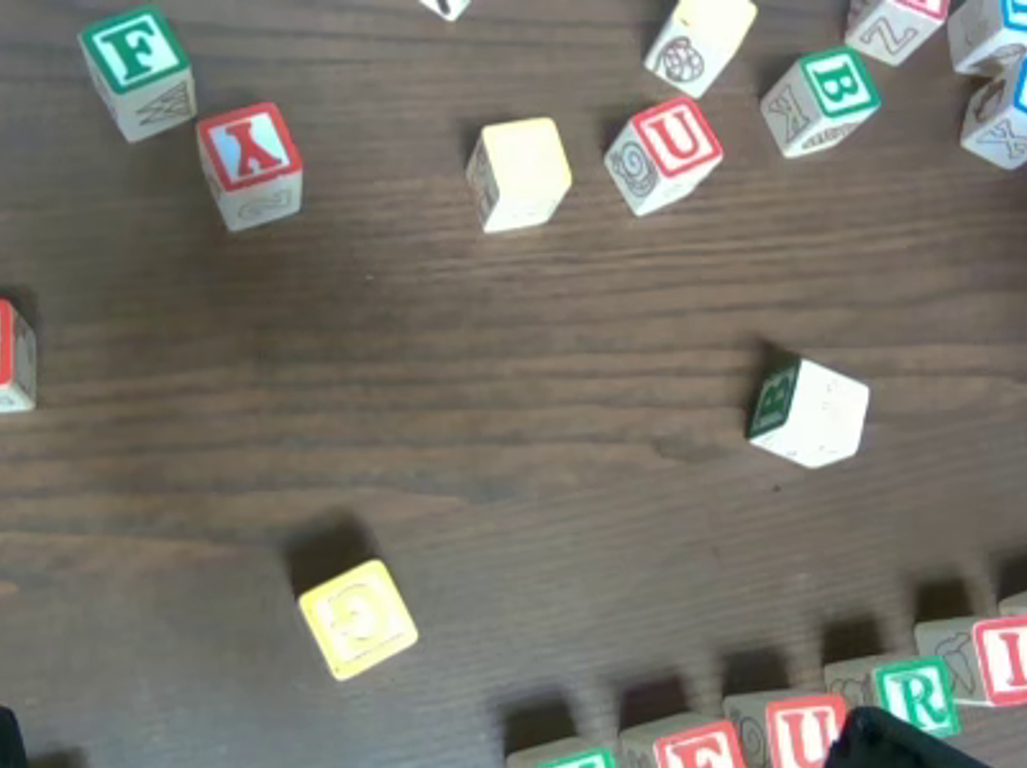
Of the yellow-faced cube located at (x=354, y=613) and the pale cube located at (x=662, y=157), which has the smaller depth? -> Closer: the yellow-faced cube
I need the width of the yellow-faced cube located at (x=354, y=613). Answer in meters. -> Around 0.031 meters across.
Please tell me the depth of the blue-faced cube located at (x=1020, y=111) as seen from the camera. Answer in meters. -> That's 0.362 meters.
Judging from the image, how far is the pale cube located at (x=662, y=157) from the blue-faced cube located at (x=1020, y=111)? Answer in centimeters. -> It comes to 17.6 centimeters.
